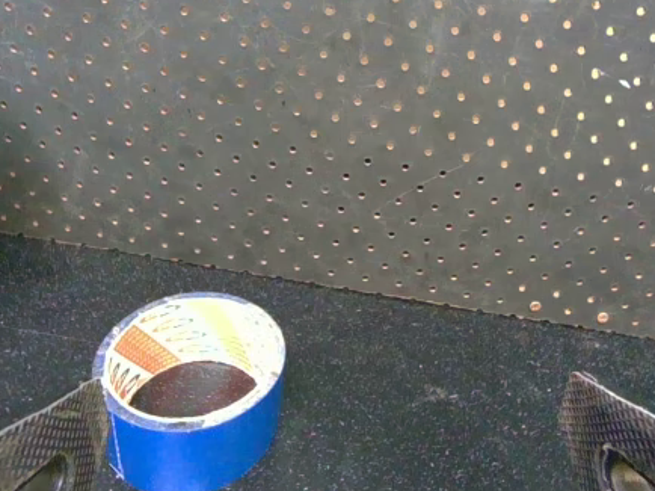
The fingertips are 0.154 meters off the tabletop.
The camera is 0.231 meters above the tabletop.
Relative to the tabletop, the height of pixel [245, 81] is 0.144 meters.
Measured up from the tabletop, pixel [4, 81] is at 0.120 meters.
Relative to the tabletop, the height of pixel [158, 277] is 0.000 meters.
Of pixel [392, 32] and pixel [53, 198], pixel [392, 32] is higher.
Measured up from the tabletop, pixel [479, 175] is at 0.107 meters.
